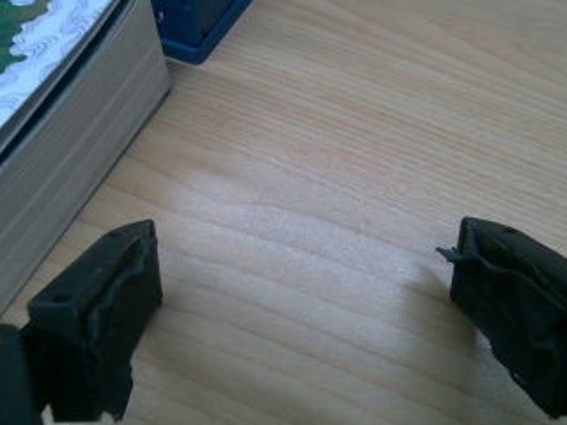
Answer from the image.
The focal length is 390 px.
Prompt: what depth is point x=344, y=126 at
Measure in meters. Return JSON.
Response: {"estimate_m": 0.13}

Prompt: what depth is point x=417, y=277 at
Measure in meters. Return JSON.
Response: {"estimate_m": 0.11}

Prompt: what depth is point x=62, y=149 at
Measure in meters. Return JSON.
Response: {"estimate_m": 0.10}

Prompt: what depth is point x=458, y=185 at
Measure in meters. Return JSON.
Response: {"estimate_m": 0.12}

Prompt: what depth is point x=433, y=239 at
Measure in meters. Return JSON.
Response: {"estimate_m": 0.11}

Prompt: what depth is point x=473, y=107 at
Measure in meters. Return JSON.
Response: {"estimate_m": 0.14}

